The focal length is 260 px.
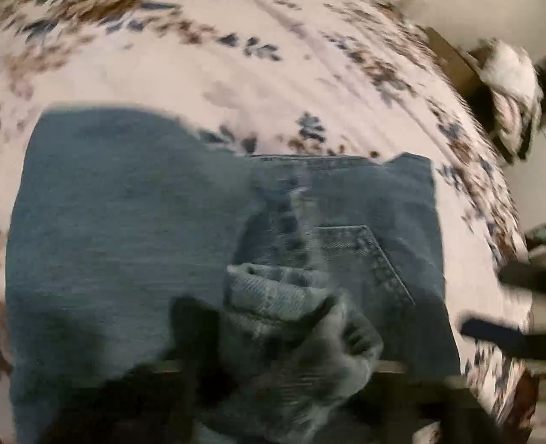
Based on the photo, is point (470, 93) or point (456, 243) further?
point (470, 93)

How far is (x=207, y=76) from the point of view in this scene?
21.8 cm

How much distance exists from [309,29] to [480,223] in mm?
430

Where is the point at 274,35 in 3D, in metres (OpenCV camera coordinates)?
(0.003, -0.259, 0.299)

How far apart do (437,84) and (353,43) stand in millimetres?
372

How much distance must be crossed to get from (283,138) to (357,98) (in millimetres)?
157

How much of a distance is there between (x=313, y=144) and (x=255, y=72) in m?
0.102

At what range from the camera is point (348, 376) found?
0.220 feet

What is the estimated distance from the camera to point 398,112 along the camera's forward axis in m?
0.340

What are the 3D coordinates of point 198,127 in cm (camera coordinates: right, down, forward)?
(-5.8, -7.5, 19.2)

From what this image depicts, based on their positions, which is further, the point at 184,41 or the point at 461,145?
the point at 461,145

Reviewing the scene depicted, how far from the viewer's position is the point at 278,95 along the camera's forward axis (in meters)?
0.244

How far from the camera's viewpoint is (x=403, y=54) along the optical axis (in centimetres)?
55.2

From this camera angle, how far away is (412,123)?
34.9 cm

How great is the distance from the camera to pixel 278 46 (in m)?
0.289

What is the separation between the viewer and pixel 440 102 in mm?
496

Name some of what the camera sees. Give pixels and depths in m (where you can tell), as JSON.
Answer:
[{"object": "blue denim pants", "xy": [133, 229]}, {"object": "floral bedspread", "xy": [194, 62], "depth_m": 0.220}]
